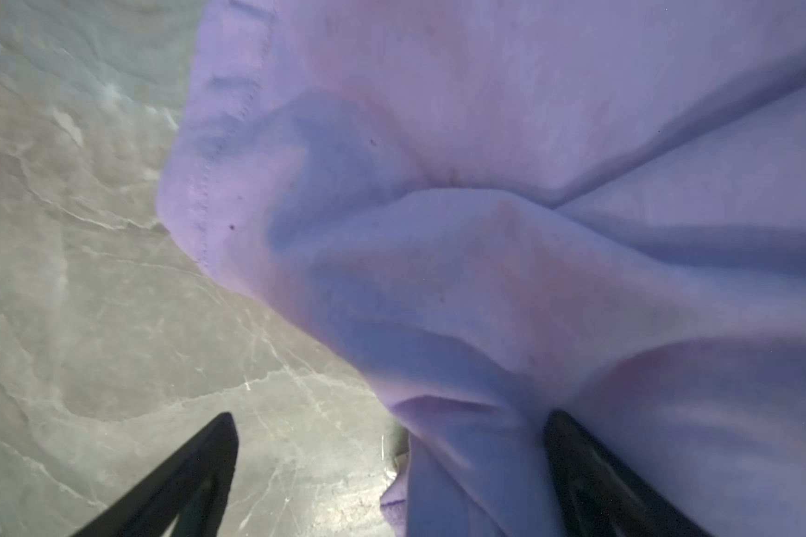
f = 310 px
To point right at the plain light-purple cloth near (534, 174), I need to shift 2.0 inches to the right and 2.4 inches up.
The axial distance from the jaws to the plain light-purple cloth near (534, 174) is 1.8 inches.
